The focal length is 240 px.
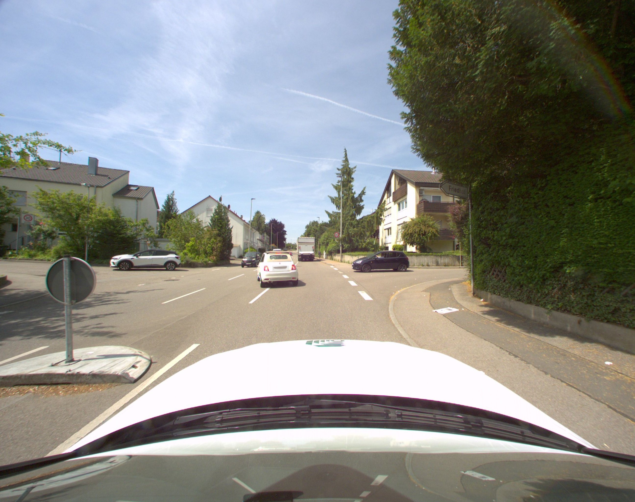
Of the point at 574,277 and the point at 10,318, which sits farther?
the point at 10,318

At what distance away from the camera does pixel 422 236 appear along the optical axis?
2088cm

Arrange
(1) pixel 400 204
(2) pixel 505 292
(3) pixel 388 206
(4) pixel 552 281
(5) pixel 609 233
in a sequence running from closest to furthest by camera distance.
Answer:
(5) pixel 609 233, (4) pixel 552 281, (2) pixel 505 292, (1) pixel 400 204, (3) pixel 388 206

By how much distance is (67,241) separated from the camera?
1857cm

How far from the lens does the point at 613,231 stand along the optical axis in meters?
3.02

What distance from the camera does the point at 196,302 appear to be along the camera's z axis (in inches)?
285

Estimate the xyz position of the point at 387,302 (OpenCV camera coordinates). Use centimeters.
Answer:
(191, 152, 691)

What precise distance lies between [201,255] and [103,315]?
1902 cm

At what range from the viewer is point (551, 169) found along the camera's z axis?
3.94 meters

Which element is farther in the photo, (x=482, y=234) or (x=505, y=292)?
(x=482, y=234)

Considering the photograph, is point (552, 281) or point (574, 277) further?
point (552, 281)

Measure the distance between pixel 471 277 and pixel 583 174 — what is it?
3.92 metres

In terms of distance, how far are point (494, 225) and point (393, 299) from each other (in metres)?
3.24

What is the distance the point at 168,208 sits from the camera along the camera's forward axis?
121 ft

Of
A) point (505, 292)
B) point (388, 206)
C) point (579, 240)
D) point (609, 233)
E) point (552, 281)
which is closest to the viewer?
point (609, 233)

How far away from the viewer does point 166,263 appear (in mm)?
17642

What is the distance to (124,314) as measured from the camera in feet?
19.4

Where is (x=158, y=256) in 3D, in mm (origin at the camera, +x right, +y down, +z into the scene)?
(-11992, 517, 17380)

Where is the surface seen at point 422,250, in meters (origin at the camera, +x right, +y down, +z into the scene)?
(9.34, 0.07, 22.01)

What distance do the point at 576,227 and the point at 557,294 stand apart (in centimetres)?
115

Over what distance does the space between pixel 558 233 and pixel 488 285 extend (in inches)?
96.7

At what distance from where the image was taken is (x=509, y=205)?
15.5 feet

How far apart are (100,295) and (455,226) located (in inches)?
539
